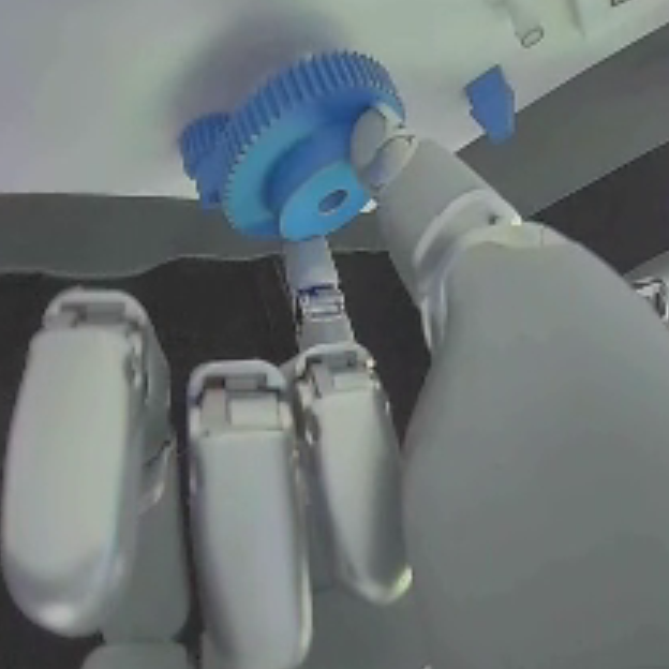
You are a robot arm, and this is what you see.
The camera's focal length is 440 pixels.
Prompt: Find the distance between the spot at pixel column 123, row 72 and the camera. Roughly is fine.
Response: Around 107 millimetres.

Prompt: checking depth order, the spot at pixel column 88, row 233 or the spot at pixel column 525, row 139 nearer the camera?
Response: The spot at pixel column 88, row 233.

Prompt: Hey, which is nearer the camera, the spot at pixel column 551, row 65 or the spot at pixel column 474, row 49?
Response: The spot at pixel column 474, row 49.

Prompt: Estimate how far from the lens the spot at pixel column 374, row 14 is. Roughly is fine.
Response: Around 124 millimetres.

